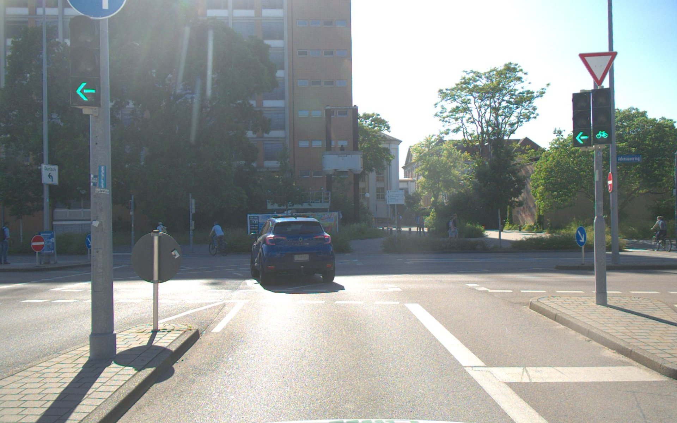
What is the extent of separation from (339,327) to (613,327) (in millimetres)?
3494

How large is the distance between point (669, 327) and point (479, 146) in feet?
194

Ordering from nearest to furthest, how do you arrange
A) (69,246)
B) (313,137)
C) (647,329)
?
(647,329)
(69,246)
(313,137)

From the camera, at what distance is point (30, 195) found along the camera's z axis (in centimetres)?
3926

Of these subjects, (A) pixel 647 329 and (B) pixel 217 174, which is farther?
(B) pixel 217 174

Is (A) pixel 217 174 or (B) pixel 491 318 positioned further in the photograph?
(A) pixel 217 174

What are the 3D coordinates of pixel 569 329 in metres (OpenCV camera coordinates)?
(2.97, 1.53, 7.50)

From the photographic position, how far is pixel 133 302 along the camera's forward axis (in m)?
10.4

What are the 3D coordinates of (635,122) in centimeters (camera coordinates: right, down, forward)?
(1801, -501, 3512)

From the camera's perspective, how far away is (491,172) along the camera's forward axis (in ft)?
101

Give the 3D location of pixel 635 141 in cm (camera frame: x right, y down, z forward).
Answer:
(1791, -389, 3499)

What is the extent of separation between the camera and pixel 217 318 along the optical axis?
28.5 ft

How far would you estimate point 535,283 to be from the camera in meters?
12.5

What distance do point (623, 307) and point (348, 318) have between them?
4.04 metres

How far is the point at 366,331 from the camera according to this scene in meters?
7.54

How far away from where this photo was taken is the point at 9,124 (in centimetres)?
4288

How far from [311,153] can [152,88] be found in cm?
3051

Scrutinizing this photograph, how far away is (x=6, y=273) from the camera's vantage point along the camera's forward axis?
20.2 metres

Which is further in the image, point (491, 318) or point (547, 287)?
point (547, 287)

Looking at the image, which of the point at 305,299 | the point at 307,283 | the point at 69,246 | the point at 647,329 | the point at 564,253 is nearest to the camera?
the point at 647,329

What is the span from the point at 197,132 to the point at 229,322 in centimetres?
3747

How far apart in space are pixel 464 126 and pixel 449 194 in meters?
10.8

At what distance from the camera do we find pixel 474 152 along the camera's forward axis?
212 ft
